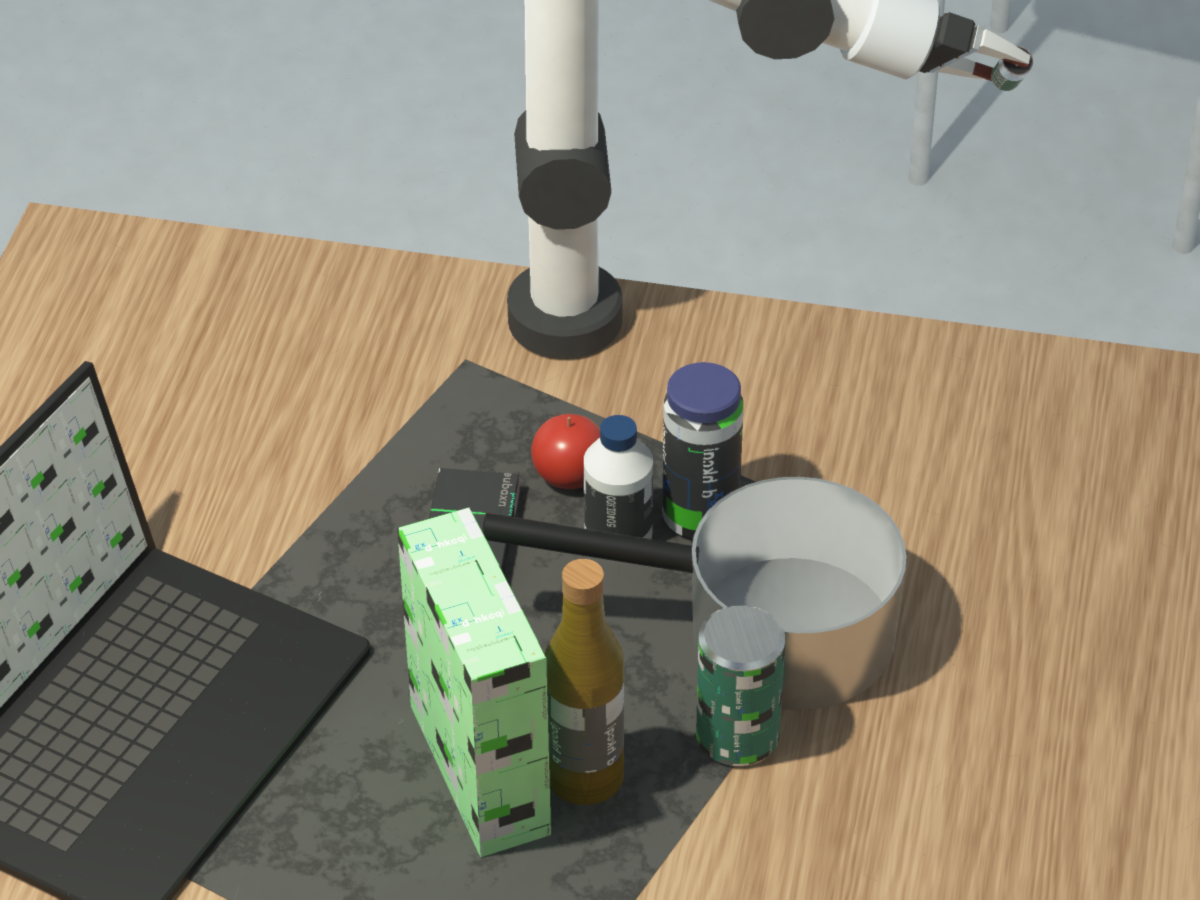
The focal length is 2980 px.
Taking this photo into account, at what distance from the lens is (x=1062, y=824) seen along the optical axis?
2288mm

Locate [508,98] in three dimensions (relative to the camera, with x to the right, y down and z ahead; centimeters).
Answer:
(-13.2, -50.9, 430.9)

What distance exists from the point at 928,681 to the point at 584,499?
323 millimetres

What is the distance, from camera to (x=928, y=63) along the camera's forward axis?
2517 mm

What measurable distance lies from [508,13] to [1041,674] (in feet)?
7.461

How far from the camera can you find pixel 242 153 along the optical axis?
4.223 meters

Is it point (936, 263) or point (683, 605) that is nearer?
point (683, 605)

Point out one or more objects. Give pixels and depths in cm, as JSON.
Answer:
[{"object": "box", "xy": [476, 681], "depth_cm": 212.4}, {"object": "can", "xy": [739, 685], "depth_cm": 225.6}]

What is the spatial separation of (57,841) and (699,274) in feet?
6.332

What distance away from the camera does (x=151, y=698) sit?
2364 millimetres

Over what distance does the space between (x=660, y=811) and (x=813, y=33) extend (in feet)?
2.140

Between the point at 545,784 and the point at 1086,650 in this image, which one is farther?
the point at 1086,650

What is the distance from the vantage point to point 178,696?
7.765 feet

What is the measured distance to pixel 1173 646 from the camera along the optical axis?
2.416m

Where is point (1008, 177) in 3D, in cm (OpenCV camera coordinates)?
(57.3, -38.2, 417.7)

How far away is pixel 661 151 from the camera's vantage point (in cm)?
422.2

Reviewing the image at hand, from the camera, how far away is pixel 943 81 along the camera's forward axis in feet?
14.212
